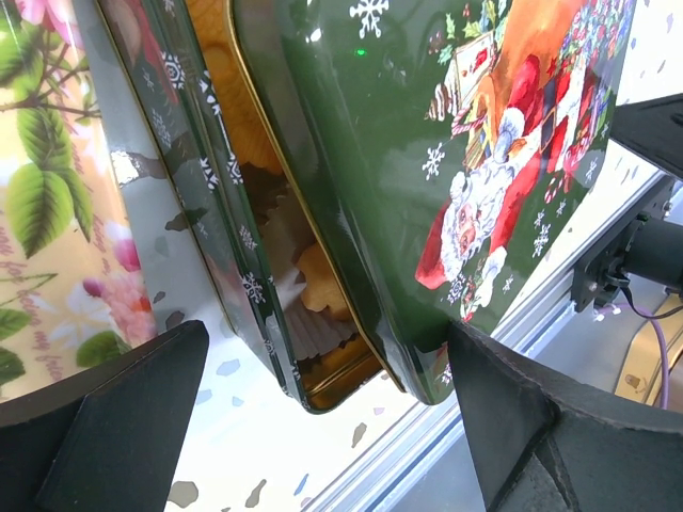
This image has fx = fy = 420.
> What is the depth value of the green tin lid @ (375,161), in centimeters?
9.1 cm
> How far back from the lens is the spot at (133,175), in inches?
5.1 in
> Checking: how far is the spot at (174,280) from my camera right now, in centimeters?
15.0 cm
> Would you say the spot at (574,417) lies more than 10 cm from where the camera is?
nope
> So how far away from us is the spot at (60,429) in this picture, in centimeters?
7.1 cm
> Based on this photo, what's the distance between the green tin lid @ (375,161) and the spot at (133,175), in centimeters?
8.2 cm
